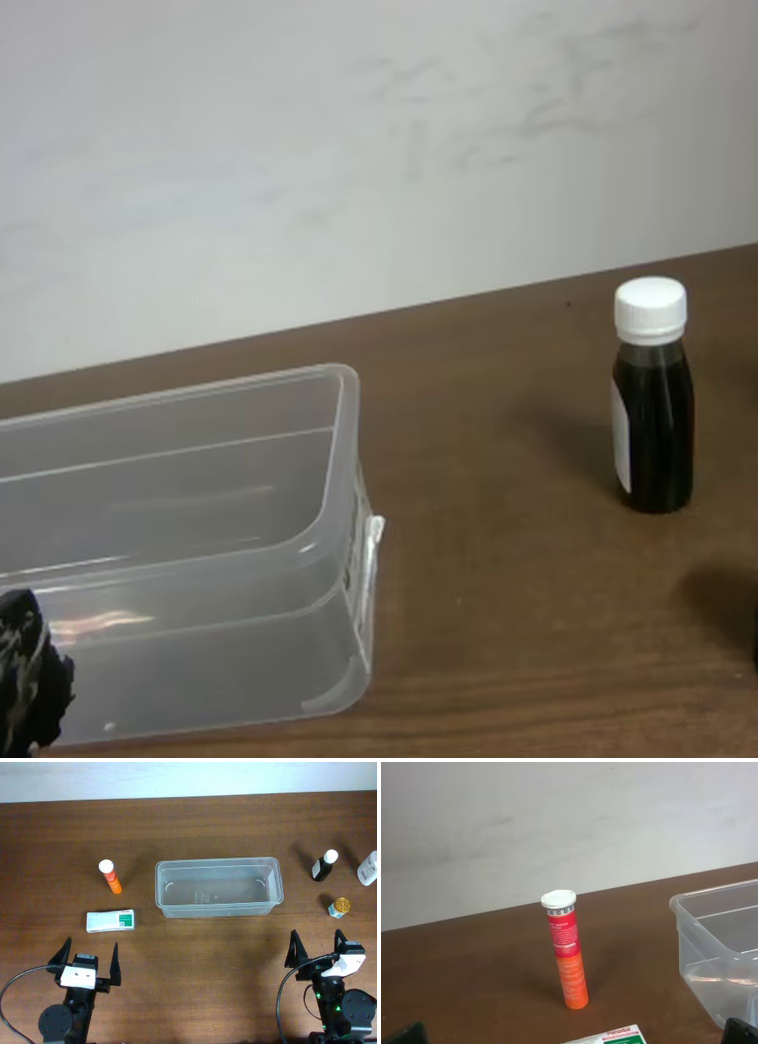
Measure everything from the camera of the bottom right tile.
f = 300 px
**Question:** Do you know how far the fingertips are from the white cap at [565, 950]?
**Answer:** 8.4 in

